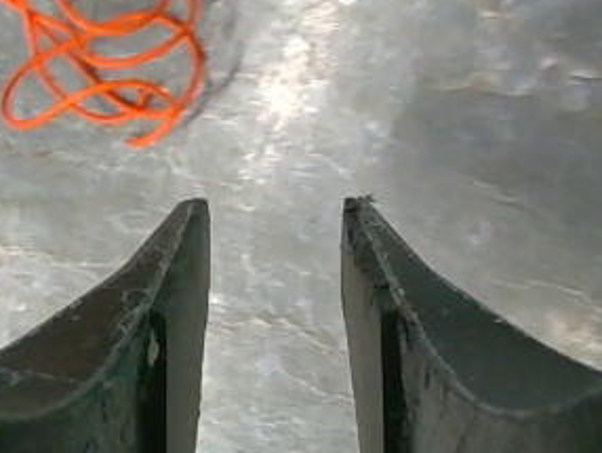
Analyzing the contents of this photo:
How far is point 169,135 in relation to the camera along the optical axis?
0.699 feet

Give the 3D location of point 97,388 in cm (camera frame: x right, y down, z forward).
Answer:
(-1.8, 1.4, 7.3)

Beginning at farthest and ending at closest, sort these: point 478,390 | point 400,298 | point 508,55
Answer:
point 508,55 > point 400,298 > point 478,390

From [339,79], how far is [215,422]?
0.10 m

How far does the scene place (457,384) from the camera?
0.238 ft

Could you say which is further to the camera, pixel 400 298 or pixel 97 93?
pixel 97 93

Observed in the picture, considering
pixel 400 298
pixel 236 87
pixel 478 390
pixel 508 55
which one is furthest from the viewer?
pixel 236 87

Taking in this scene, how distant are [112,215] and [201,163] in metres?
0.03

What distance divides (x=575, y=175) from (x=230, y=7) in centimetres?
8.8

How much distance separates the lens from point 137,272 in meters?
0.11

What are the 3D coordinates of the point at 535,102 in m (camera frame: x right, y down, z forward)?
(0.050, -0.027, 0.175)

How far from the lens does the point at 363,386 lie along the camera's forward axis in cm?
12.7

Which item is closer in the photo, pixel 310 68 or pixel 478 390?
pixel 478 390

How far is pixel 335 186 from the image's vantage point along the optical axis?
0.654 ft

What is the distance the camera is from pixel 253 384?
0.23 m

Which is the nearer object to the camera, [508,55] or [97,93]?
[508,55]

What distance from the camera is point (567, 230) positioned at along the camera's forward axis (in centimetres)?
18.1

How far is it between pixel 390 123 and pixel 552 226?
0.138 feet

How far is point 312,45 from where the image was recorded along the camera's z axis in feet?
0.62

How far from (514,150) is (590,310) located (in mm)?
39

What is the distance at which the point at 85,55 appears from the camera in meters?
0.21

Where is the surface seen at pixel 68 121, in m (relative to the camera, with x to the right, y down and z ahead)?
(-0.064, -0.029, 0.224)

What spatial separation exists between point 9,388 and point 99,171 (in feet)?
0.52
